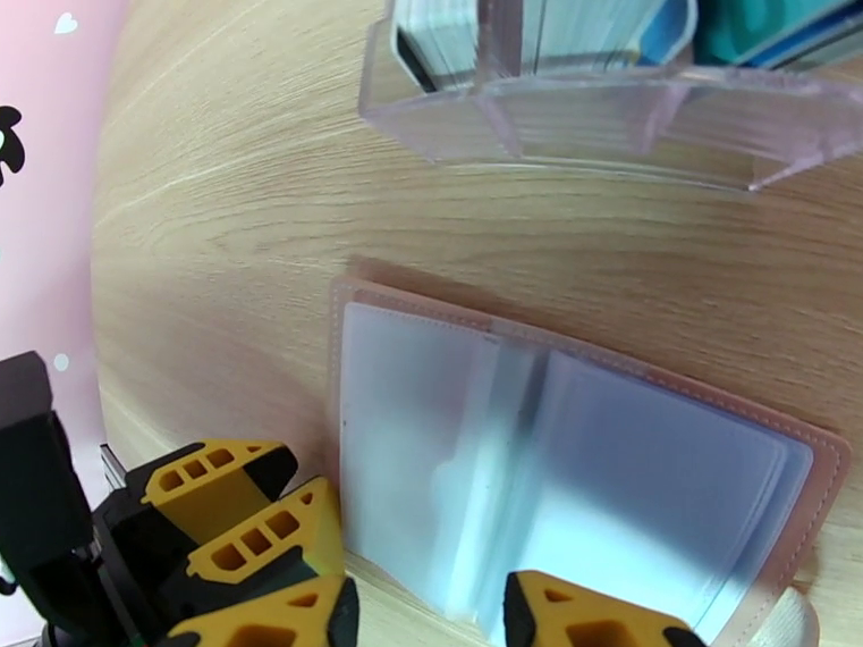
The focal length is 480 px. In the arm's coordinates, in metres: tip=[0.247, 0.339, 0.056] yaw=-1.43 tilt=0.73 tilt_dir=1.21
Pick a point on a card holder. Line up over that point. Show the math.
Card holder: at (505, 446)
Where the gripper would land: (534, 513)
Error right in the image ≈ -0.010 m
Error up in the image ≈ 0.019 m
Image right, in the arm's axes = (cos(yaw), sin(yaw)) = (cos(-1.43), sin(-1.43)) = (0.140, -0.990)
Image up, in the arm's axes = (-sin(yaw), cos(yaw)) = (0.990, 0.140)
Move = error right * image right + error up * image up = -0.010 * (0.140, -0.990) + 0.019 * (0.990, 0.140) = (0.017, 0.013) m
Target = tip + move = (0.247, 0.339) + (0.017, 0.013) = (0.264, 0.352) m
Distance to move = sqrt(0.017^2 + 0.013^2) = 0.021 m
Lined up before the move (within 0.02 m)? 0.021 >= 0.02, so no
